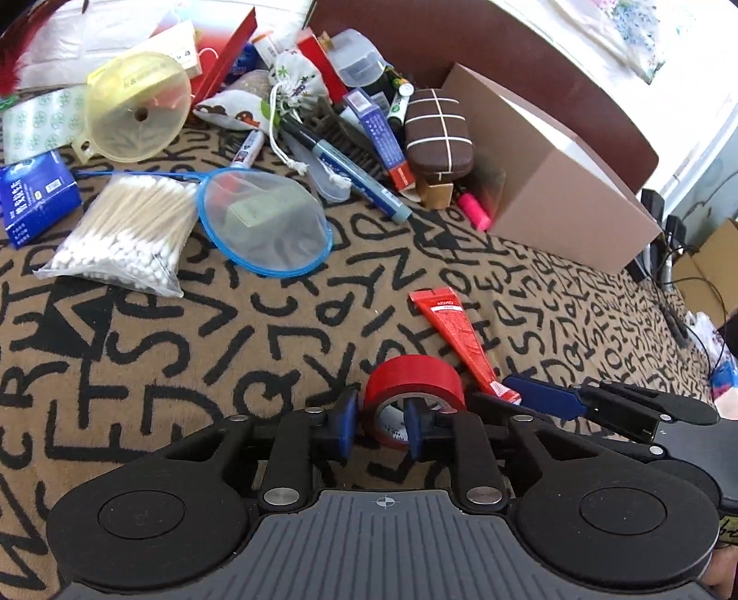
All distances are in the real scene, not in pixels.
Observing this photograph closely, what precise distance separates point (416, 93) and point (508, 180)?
143 mm

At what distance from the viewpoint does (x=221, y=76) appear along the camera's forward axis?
0.830 feet

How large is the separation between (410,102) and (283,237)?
22.7 cm

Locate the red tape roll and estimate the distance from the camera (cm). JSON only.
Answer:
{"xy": [415, 393], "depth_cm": 13.1}

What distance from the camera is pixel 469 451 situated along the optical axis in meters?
0.077

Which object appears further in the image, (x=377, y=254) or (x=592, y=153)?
(x=592, y=153)

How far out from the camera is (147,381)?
127mm

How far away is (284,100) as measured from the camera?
259 millimetres

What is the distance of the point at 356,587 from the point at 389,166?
0.293 metres

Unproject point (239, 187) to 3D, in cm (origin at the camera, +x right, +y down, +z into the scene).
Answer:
(-9.0, -7.9, 19.4)

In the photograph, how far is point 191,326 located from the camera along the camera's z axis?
6.00 inches

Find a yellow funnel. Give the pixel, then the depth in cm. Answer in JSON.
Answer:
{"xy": [139, 106], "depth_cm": 20.9}

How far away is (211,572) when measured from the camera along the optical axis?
38 millimetres

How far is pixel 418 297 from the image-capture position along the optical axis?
22.9 cm

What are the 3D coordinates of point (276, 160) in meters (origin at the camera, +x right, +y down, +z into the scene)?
(-0.091, -0.132, 0.268)

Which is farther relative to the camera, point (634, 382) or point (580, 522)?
point (634, 382)

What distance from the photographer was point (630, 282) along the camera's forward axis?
499 mm

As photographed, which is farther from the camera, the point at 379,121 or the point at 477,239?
the point at 477,239

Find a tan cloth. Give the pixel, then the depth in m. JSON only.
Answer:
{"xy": [194, 369], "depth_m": 0.142}

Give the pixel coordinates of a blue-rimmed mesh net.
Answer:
(268,222)

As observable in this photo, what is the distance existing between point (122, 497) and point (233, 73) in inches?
16.93
